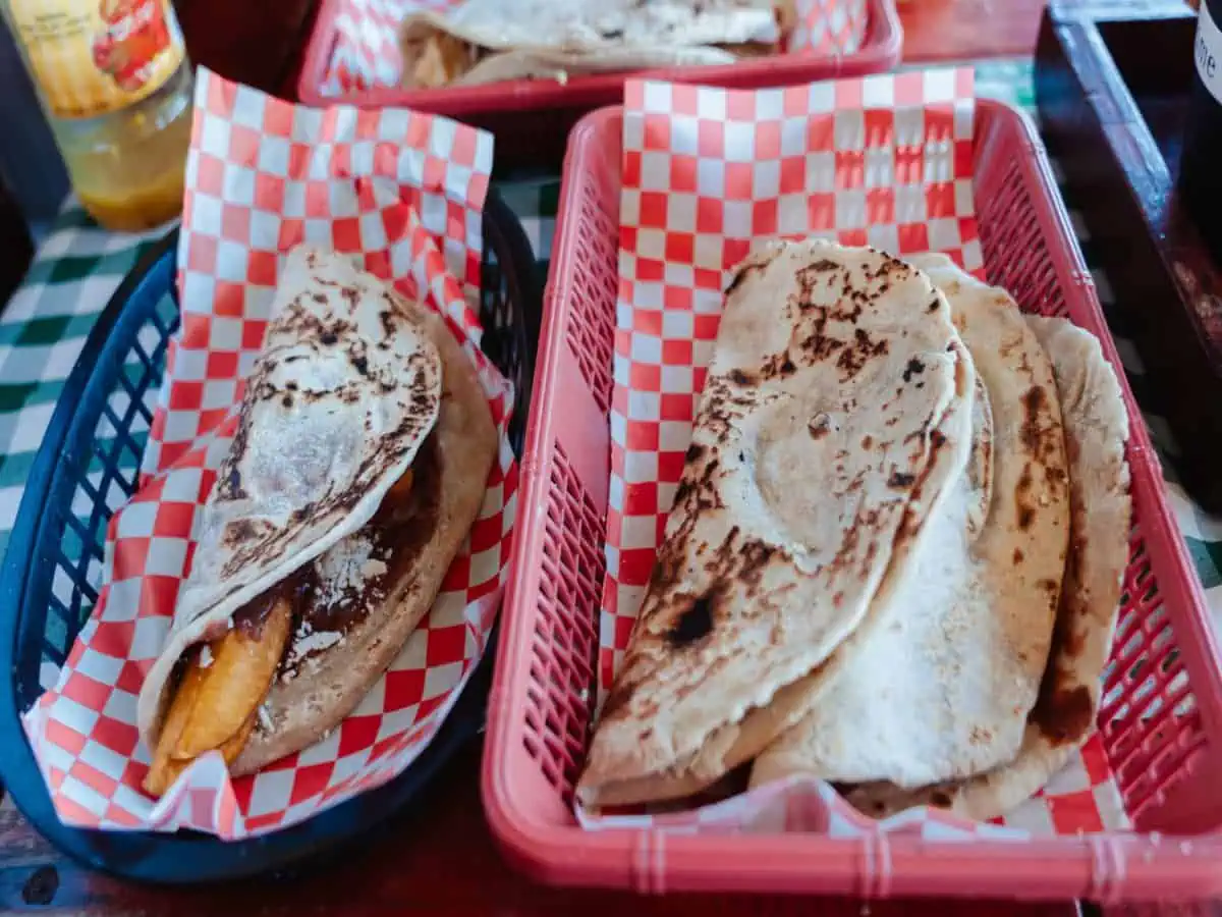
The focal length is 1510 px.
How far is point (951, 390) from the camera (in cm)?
39.9
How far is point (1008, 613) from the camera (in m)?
0.38
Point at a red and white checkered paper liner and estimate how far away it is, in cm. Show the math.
Position in the image: (209, 362)
Endpoints: (190, 826), (355, 111)
Size in the image = √((355 - 190)² + (826 - 111)²) = 734 px
Real size ≈ 23.5 cm
Distance from the camera = focal length × real size / size in the image = 1510 × 23.5 / 734 = 48.3 cm
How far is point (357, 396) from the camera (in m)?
0.46
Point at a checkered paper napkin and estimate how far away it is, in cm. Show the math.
Position in the image: (676, 314)
Endpoints: (756, 94), (811, 827)
Size in the image = √((811 - 756)² + (827 - 94)²) = 735 px
Real size ≈ 24.4 cm
Distance from the camera = focal length × real size / size in the image = 1510 × 24.4 / 735 = 50.1 cm
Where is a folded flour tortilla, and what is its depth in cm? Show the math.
Position in the image: (787, 509)
Endpoints: (655, 799), (894, 261)
Size in the image = √((894 - 655)² + (799 - 261)²) = 589 px
Real size ≈ 15.7 cm
Distance from the camera = focal length × real size / size in the image = 1510 × 15.7 / 589 = 40.2 cm
